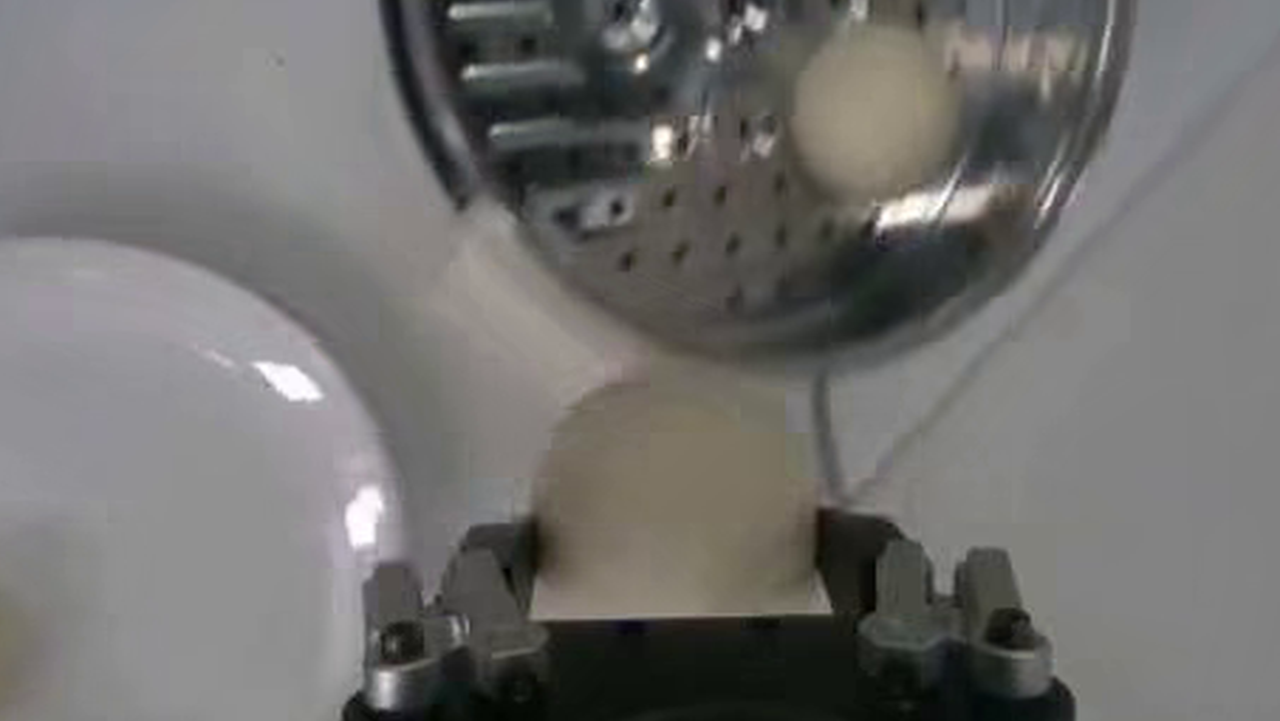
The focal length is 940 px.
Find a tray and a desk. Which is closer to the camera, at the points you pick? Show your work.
Tray: pixel (591, 72), depth ~ 38.0 cm
Desk: pixel (86, 57), depth ~ 44.9 cm
Compare the depths: 38.0 < 44.9
Closer to the camera: tray
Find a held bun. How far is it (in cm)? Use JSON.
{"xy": [682, 487], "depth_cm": 22.9}
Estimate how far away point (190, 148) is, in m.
0.47
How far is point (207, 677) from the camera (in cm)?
49.5
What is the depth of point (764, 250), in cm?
41.6
